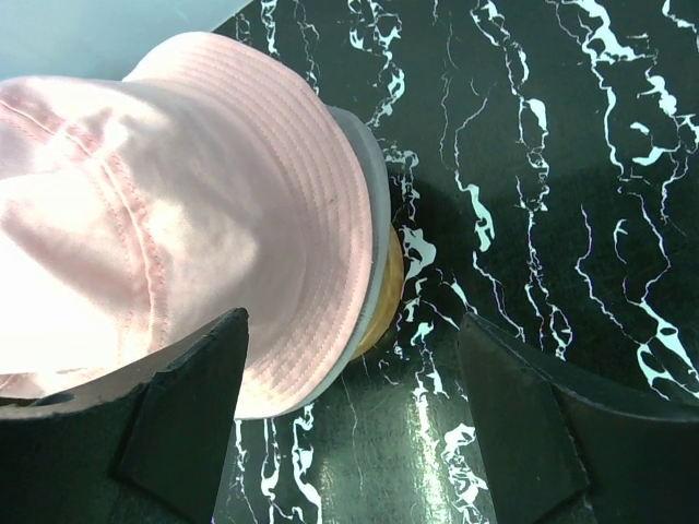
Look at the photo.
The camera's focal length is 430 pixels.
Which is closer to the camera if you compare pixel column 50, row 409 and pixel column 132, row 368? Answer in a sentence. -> Between pixel column 50, row 409 and pixel column 132, row 368, the one closer to the camera is pixel column 50, row 409.
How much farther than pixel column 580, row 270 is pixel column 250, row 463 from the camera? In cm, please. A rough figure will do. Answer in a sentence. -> The range offset of pixel column 250, row 463 beyond pixel column 580, row 270 is 12 cm.
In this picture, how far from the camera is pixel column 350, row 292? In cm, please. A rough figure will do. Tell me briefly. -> The scene depth at pixel column 350, row 292 is 25 cm.
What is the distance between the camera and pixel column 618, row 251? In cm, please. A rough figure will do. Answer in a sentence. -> In camera coordinates, pixel column 618, row 251 has a depth of 26 cm.
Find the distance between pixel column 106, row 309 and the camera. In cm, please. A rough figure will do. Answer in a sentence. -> Seen from the camera, pixel column 106, row 309 lies at a depth of 15 cm.
